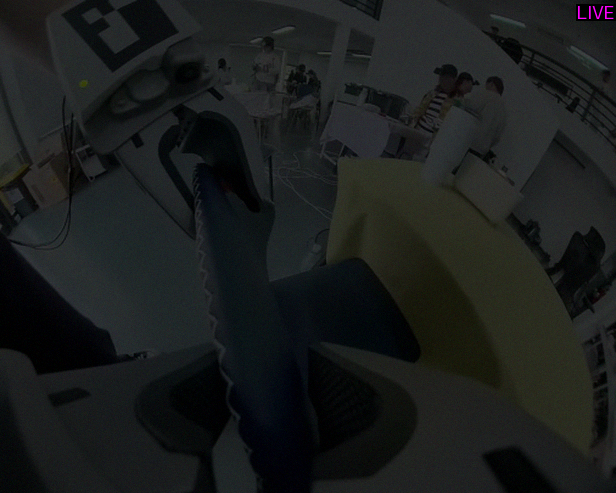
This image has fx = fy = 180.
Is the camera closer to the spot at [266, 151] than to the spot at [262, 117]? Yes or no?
yes
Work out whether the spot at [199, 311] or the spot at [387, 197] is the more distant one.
Between the spot at [199, 311] and the spot at [387, 197], the one lying at greater depth is the spot at [199, 311].
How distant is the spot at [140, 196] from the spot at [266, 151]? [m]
In the real scene, the spot at [266, 151] and the spot at [140, 196] are separated by 1.27 meters, point to point.
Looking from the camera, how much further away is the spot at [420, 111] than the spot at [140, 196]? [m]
From the camera, the spot at [420, 111] is more distant than the spot at [140, 196] by 0.25 meters.
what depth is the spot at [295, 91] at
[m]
The depth of the spot at [295, 91] is 3.17 meters.
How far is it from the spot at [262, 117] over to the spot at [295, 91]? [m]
Measured in 3D, the distance from the spot at [262, 117] to the spot at [295, 91] is 2.23 meters.
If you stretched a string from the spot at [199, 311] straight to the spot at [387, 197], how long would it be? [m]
In the real scene, the spot at [199, 311] and the spot at [387, 197] are separated by 0.98 meters, point to point.
